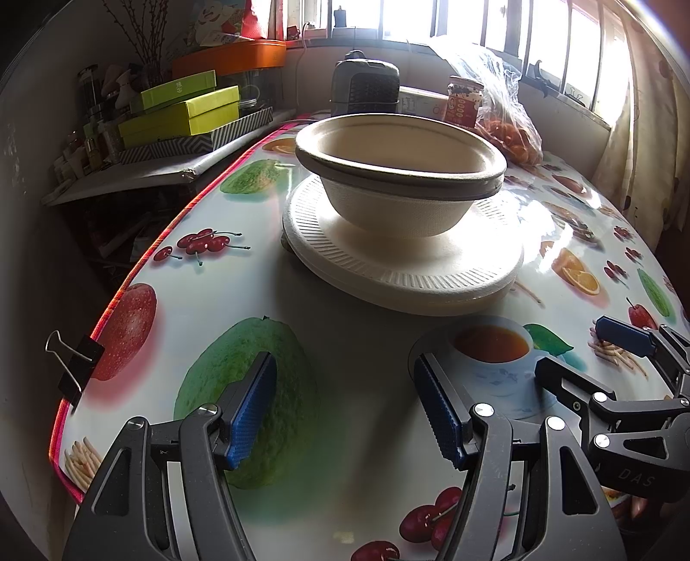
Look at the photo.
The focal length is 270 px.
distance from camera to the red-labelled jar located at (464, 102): 13 inches
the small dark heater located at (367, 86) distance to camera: 12 inches
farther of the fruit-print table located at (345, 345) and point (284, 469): the fruit-print table located at (345, 345)
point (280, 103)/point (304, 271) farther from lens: point (280, 103)
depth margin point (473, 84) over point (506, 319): 7 inches
